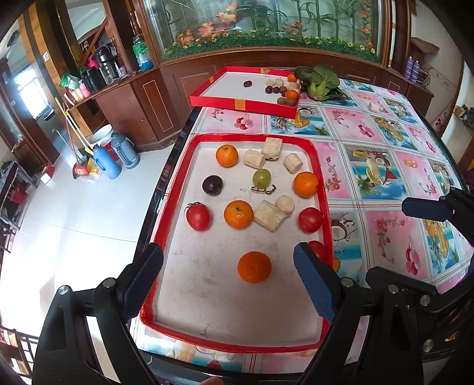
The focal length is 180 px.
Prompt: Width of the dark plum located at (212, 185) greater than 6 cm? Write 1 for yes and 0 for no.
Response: 0

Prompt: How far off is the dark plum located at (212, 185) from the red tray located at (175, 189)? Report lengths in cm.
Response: 5.4 cm

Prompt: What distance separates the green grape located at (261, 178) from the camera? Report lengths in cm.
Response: 24.7 cm

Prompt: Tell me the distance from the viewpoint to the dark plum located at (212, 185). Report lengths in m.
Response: 0.250 m

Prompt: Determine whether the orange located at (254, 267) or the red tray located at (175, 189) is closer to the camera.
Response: the orange

